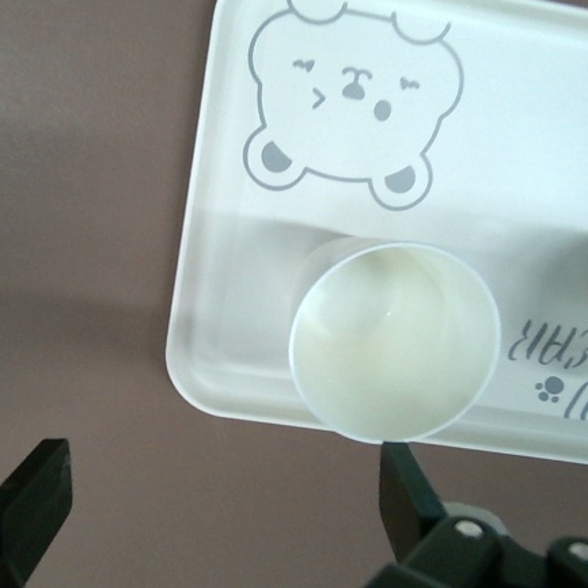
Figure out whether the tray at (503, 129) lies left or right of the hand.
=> right
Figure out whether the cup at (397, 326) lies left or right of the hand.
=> right
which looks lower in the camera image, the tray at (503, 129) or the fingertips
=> the fingertips
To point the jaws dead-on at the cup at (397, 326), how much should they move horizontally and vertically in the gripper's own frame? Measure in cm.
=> right 8.1 cm; up 2.5 cm
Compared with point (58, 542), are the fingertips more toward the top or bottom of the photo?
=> top
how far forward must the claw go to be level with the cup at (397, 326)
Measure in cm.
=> about 10.6 cm
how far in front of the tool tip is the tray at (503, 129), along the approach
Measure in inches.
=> about 3.9 in
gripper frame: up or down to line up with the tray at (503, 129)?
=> up
